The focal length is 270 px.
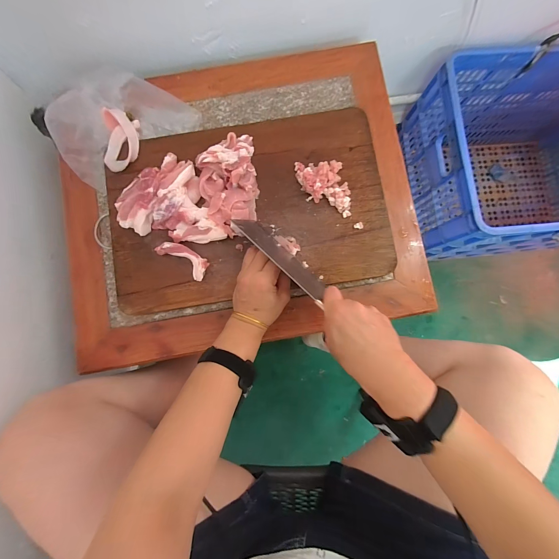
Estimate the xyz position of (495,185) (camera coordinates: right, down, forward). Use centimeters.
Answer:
(78.1, -34.0, 96.3)

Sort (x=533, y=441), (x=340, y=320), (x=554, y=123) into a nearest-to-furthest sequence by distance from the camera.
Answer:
(x=340, y=320), (x=533, y=441), (x=554, y=123)

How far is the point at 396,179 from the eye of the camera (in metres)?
0.487

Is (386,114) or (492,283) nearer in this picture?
(386,114)

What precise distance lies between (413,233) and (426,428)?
336 mm

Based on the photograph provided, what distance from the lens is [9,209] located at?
1.768ft

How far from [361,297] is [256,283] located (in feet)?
0.656

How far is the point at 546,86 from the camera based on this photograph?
721 millimetres

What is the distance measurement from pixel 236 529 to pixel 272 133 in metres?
0.609

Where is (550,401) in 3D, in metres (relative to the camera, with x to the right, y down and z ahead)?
(0.348, 0.157, 0.341)

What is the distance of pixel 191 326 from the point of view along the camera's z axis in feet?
1.508

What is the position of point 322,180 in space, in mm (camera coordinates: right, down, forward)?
(70, -163, 436)

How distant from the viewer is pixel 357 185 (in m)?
0.449

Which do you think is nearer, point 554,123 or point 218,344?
point 218,344

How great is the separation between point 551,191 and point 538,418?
1016 millimetres

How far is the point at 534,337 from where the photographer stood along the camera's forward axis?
911mm

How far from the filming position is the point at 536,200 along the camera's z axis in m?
0.972

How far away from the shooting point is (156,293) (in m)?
0.437

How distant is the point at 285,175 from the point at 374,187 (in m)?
0.152

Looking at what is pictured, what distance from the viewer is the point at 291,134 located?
0.463 metres

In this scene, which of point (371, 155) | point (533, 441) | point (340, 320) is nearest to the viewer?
point (340, 320)

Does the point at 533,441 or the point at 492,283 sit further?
the point at 492,283

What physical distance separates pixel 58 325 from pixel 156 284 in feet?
0.999
